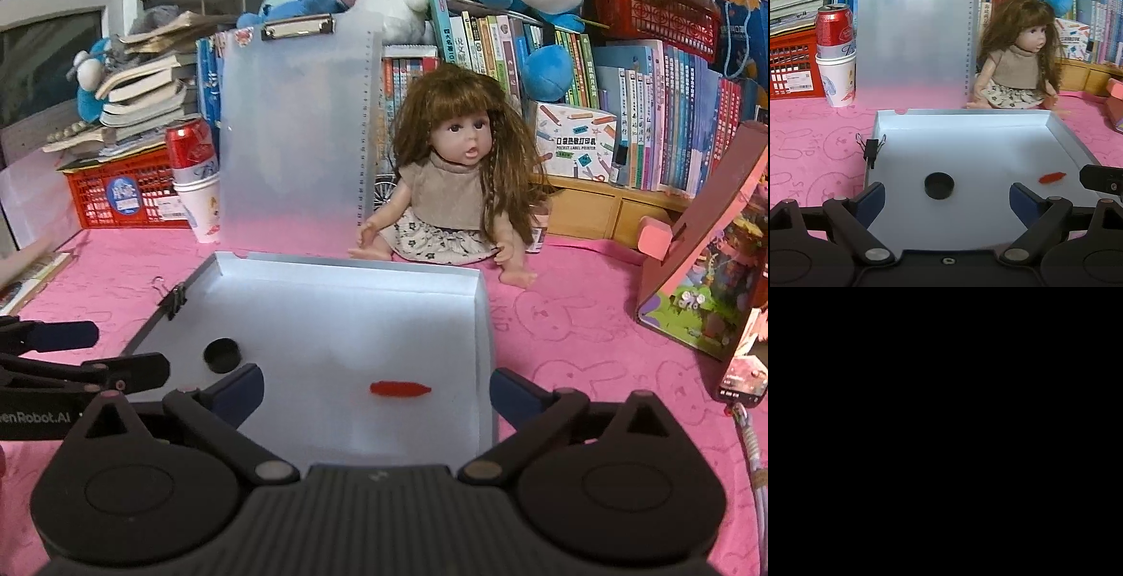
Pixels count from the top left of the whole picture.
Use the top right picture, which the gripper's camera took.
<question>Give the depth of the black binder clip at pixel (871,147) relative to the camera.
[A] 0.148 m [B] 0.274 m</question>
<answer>[B]</answer>
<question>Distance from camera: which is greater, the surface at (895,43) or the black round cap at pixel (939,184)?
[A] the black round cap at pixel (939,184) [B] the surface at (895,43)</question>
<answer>[B]</answer>
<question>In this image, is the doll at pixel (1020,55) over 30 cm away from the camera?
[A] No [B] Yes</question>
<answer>[B]</answer>
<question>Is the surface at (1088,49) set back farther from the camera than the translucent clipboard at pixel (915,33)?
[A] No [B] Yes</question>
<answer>[B]</answer>
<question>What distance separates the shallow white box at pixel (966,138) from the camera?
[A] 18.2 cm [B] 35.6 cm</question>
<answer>[B]</answer>
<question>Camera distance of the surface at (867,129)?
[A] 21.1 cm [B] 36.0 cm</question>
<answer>[B]</answer>
